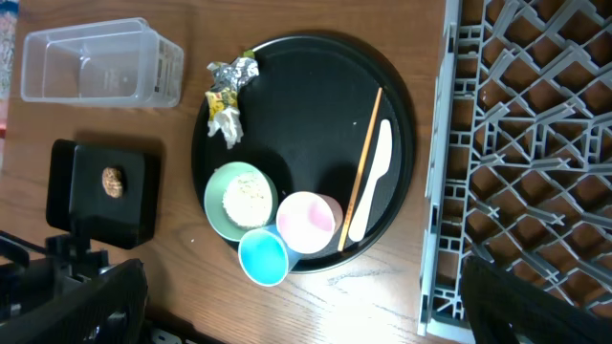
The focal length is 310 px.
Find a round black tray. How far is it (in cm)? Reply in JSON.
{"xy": [307, 100], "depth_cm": 47.9}
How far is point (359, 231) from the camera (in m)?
0.443
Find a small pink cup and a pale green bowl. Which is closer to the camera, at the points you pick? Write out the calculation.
Small pink cup: at (309, 215), depth ≈ 38.6 cm
Pale green bowl: at (230, 232), depth ≈ 48.9 cm
Depths: 38.6 < 48.9
Answer: small pink cup
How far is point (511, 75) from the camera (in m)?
0.381
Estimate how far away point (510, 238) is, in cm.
37.5
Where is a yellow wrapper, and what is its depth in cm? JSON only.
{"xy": [222, 99], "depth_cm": 50.8}
